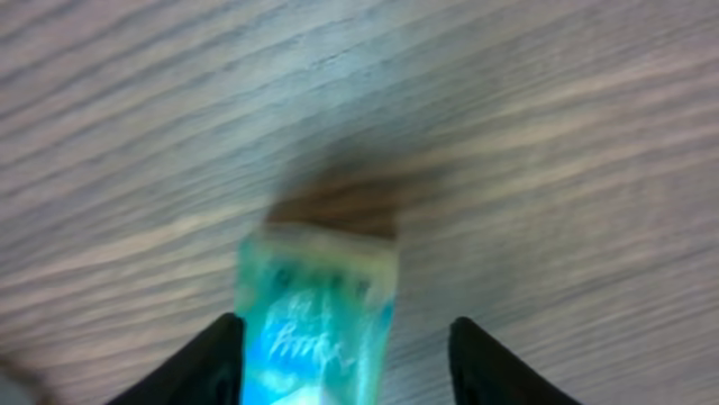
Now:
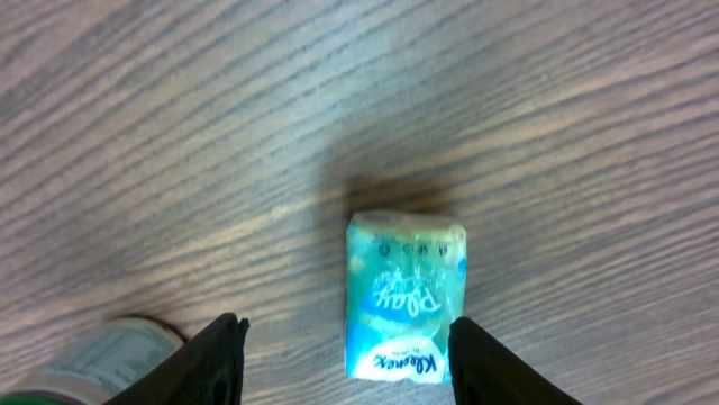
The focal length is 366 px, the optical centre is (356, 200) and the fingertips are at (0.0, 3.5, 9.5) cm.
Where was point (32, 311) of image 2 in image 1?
out of view
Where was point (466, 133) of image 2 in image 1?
[437, 133]
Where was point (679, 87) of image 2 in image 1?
[702, 93]
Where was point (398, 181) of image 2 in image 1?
[346, 190]
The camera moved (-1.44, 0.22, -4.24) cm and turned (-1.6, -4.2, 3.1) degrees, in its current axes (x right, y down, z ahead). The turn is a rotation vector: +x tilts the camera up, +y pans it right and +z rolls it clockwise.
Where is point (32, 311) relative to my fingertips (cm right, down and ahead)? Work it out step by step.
Same point in image 1: out of view, so can't triangulate
Depth by eye ~ 19.7 cm
Right of the camera ~ -17.7 cm
Down from the camera ~ 6.0 cm
From the fingertips = (right, down, depth) - fingertips = (-17.7, 6.0, 19.7) - (0.0, 3.5, 9.5) = (-17.7, 2.5, 10.2) cm
Would closing now pinch that exact spot? no
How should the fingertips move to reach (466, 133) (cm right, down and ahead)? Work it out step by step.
Same point in image 1: (437, 133)
Lens distortion: small
Corrected for the turn = (437, 133) rotated by (1.6, 4.2, -3.1) degrees = (462, 116)
Parallax in y = 116 - 133 = -17 px
Pixels from centre = 116 - 200 = -84 px
Depth = (focal length * move down - pixels from centre * move ahead) / parallax = (366 * 0.22 - (-84) * (-4.24)) / (-17) = (80.52 - 356.16) / (-17) = -275.64 / (-17) = 16.2 cm
Right of the camera = (x - centre x) * depth / focal length = (466 - 356) * 16.2 / 366 = 4.9 cm
Down from the camera = (y - centre y) * depth / focal length = (133 - 200) * 16.2 / 366 = -3.0 cm
From the fingertips = (right, down, depth) - fingertips = (4.9, -3.0, 16.2) - (0.0, 3.5, 9.5) = (4.9, -6.5, 6.7) cm
Would closing now pinch that exact spot? no
